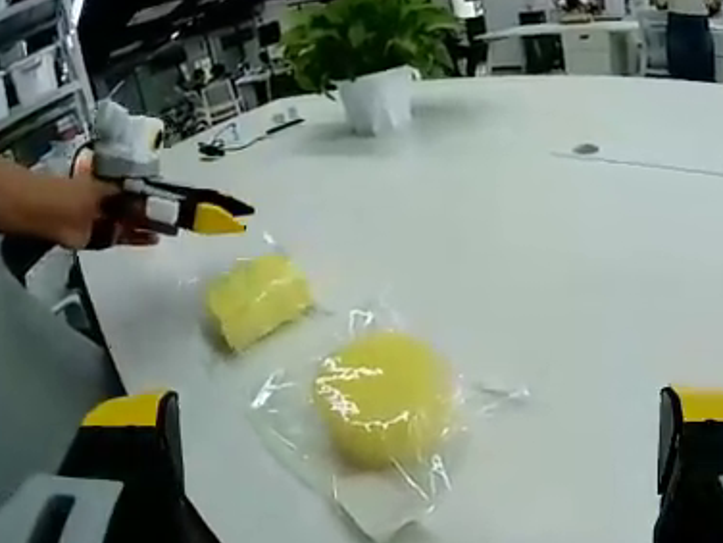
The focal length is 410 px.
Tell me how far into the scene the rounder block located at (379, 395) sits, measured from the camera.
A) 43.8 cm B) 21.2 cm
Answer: B
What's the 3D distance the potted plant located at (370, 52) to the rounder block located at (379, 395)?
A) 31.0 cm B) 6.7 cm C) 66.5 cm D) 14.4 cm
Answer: C
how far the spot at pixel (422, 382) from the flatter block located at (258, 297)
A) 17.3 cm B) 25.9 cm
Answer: A
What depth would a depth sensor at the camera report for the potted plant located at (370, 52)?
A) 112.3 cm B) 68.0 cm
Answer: B
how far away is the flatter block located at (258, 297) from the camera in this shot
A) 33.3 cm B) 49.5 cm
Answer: A
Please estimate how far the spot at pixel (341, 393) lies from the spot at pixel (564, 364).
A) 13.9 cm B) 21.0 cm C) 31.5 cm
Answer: A
